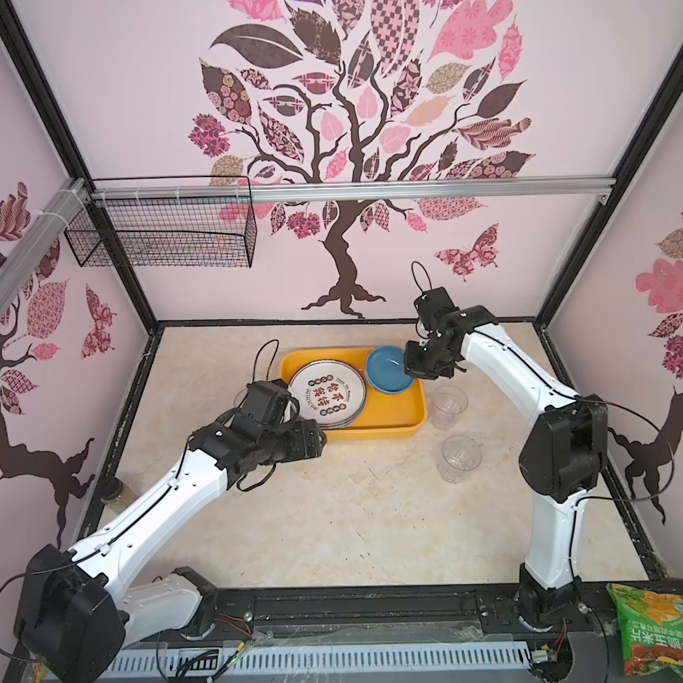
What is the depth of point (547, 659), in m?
0.737
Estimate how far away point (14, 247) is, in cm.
73.6
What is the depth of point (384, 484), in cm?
92.7
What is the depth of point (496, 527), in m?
0.862
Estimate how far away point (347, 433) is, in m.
0.978
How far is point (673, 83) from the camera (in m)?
0.771
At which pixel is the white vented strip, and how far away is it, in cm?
(126, 663), 72.0 cm
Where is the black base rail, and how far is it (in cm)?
(387, 616), 77.0 cm
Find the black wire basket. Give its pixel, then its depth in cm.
(200, 231), 81.1 cm
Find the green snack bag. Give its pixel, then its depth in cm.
(655, 628), 70.4 cm
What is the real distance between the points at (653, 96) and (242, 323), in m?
1.091
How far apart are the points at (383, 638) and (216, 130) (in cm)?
103.8
